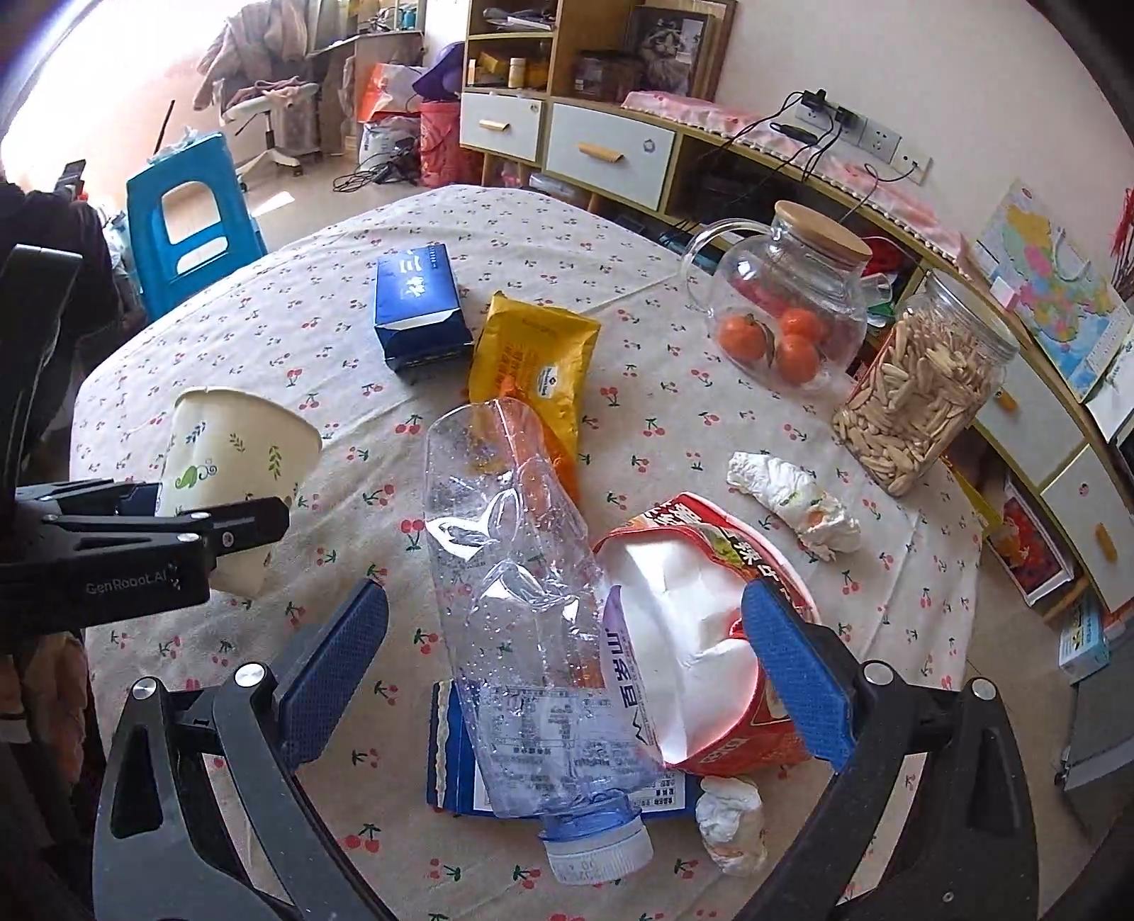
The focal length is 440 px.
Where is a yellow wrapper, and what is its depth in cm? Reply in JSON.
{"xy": [532, 353], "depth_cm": 26.8}
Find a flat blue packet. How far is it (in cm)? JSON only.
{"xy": [453, 764], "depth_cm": 13.1}
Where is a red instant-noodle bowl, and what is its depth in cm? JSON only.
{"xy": [709, 624], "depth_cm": 12.7}
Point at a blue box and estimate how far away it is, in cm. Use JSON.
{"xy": [419, 312], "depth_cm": 24.5}
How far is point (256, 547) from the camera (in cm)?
13.3
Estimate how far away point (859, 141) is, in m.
0.61
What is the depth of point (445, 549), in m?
0.15
